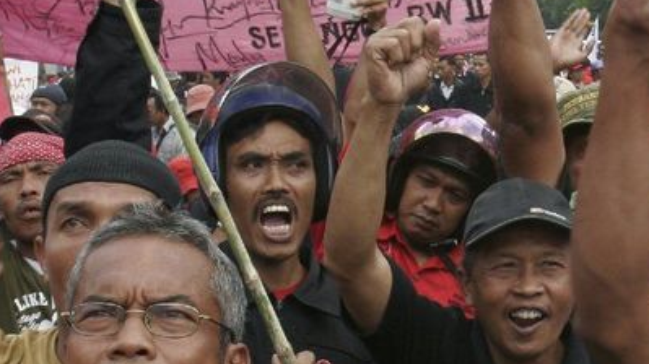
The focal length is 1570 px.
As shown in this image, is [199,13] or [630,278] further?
[199,13]

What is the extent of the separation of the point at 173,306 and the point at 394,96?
3.46 ft

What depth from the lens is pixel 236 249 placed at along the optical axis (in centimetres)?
313

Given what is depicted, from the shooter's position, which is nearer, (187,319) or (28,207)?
(187,319)

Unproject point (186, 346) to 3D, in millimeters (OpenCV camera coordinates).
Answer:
(-227, 271, 2578)

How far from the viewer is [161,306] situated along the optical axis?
102 inches

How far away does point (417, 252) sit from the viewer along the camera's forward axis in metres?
4.44

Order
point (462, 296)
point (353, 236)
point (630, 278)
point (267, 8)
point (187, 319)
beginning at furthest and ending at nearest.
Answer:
point (267, 8) → point (462, 296) → point (353, 236) → point (187, 319) → point (630, 278)

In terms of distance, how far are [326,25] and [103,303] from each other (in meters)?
3.31

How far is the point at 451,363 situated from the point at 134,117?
1164 mm

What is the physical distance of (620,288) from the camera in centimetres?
221

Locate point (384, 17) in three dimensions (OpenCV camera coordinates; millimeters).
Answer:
(183, -503, 4796)

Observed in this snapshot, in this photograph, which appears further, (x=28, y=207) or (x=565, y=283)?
(x=28, y=207)

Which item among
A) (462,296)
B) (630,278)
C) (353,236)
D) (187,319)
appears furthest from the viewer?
(462,296)

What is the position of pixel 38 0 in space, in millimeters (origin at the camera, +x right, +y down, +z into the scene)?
(-1019, -646, 5595)

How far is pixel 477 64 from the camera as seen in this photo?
17.3 metres

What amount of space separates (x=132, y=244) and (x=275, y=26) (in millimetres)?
3086

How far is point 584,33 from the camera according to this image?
572cm

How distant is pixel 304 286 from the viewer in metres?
3.77

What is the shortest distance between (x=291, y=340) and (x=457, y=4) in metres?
2.43

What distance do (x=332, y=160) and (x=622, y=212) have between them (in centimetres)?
187

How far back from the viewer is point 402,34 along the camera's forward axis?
3.52 meters

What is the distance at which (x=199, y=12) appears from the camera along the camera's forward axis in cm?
570
